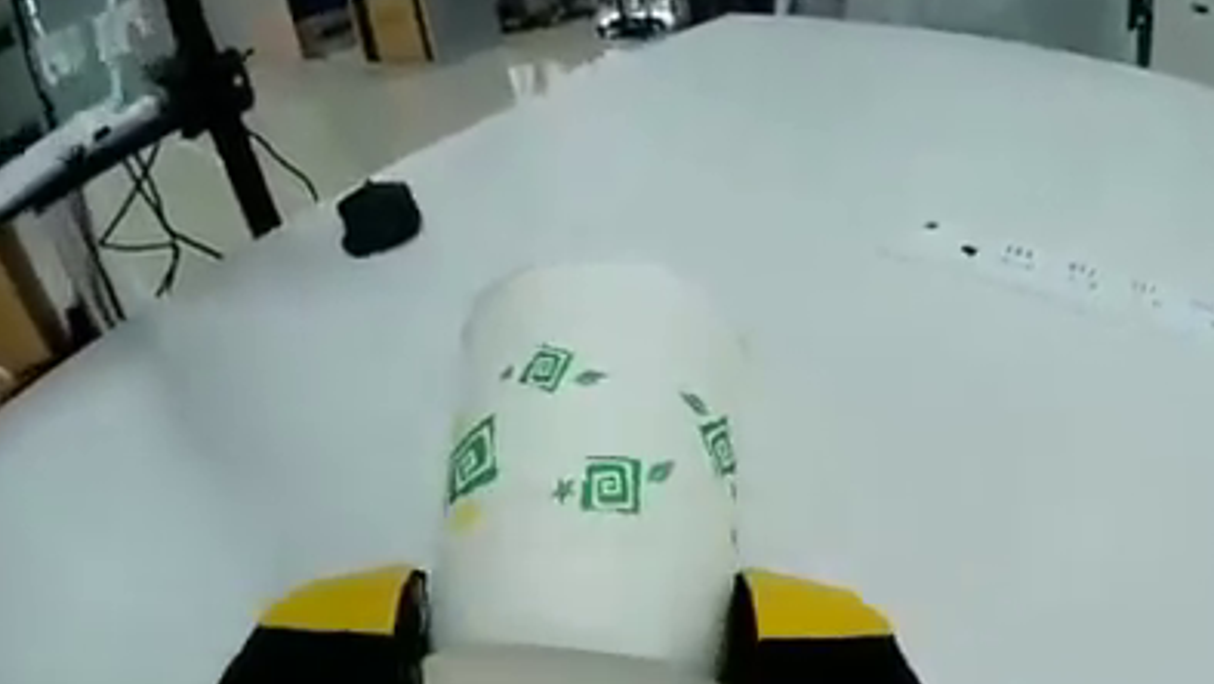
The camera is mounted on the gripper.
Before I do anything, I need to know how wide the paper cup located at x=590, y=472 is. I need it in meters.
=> That'd be about 0.050m.
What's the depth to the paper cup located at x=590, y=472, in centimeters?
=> About 9.5cm.
